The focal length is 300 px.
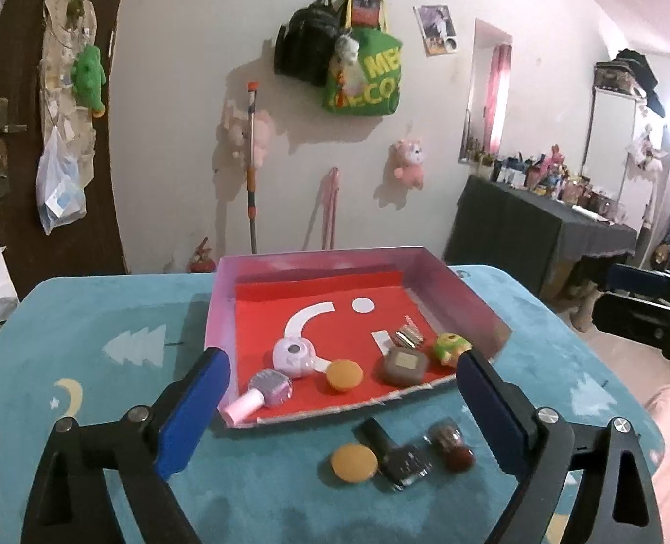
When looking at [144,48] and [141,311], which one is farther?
[144,48]

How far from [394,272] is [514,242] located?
105.4cm

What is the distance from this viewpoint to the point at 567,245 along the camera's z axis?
999 millimetres

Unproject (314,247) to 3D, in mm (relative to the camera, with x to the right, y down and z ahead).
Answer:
(-102, -123, 1506)

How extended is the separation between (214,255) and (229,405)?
128.1 centimetres

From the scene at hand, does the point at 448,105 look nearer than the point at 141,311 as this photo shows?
No

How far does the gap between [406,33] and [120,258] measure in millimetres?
1756

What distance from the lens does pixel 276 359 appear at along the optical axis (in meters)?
0.30

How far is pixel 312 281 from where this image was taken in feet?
1.40

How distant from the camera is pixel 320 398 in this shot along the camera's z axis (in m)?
0.28

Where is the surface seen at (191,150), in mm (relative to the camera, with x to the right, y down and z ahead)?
(-624, -524, 1120)

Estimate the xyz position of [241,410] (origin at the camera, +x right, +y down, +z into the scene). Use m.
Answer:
(-0.080, 0.118, 0.229)

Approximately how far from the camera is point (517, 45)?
3.714 ft

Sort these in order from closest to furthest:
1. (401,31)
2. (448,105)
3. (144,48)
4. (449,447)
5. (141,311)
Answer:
(449,447) → (141,311) → (144,48) → (401,31) → (448,105)

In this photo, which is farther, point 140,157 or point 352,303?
point 140,157

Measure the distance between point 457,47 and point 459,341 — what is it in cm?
153.1

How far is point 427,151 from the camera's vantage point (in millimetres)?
1385

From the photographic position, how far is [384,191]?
1445 mm

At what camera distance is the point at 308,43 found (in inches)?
33.66

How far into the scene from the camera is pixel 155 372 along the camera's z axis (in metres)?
0.28

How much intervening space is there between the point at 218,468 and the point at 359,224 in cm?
138.2

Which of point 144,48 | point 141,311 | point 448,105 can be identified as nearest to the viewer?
point 141,311

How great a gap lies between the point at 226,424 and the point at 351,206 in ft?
4.31
